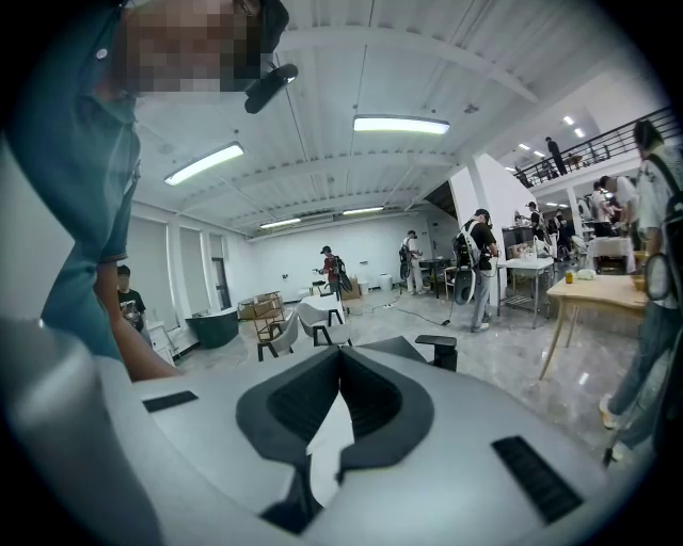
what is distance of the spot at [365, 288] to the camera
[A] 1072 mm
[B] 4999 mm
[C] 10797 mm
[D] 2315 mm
[B] 4999 mm
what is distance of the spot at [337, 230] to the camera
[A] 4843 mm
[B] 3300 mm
[A] 4843 mm
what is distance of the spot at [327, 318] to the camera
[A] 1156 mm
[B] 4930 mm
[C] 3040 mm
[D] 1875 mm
[D] 1875 mm
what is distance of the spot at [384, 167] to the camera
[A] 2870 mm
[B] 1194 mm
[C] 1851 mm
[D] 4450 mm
[A] 2870 mm
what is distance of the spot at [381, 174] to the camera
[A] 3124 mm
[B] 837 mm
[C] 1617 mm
[A] 3124 mm
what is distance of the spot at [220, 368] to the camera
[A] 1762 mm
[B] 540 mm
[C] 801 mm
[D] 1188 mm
[A] 1762 mm
